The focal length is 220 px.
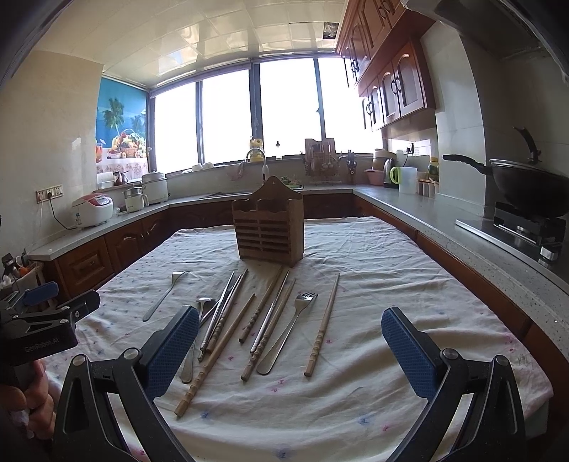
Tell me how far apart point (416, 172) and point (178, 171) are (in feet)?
7.438

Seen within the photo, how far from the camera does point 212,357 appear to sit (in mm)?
217

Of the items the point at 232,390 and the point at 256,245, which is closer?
the point at 232,390

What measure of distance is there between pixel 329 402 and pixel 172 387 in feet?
0.528

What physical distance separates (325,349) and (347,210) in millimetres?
1335

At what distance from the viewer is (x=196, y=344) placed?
0.794 ft

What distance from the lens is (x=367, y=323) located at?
26.0 cm

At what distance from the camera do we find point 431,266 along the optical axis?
38.2 cm

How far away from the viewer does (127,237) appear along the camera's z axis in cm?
110.0

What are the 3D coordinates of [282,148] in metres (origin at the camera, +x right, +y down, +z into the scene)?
(-0.063, -0.951, 2.034)

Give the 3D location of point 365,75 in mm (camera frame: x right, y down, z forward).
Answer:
(562, -1240, 1184)

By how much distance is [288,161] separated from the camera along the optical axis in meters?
1.901

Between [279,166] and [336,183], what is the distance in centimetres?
54.3

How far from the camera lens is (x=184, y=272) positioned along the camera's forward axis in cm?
43.4

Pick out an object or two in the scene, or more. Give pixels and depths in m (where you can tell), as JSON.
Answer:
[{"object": "fork", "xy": [289, 329], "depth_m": 0.267}, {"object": "wok", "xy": [530, 187]}, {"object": "slatted wooden utensil holder", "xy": [269, 229], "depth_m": 0.448}]

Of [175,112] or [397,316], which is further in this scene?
[175,112]

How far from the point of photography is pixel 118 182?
1490 millimetres

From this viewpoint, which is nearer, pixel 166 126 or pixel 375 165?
pixel 375 165
